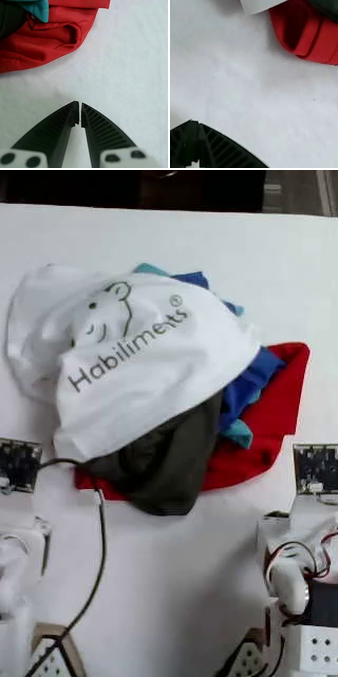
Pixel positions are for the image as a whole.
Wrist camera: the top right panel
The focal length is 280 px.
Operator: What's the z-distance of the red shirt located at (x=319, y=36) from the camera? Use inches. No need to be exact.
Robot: Estimated at 5 inches.
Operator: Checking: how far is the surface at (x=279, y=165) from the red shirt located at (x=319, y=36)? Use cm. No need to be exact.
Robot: 6 centimeters or so.
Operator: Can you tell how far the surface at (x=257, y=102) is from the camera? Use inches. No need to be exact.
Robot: Estimated at 6 inches.
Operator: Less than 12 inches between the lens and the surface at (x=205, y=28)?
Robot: yes
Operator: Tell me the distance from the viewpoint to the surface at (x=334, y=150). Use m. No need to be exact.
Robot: 0.14 meters, roughly.
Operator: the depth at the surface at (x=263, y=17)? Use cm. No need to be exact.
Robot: The depth is 15 centimeters.
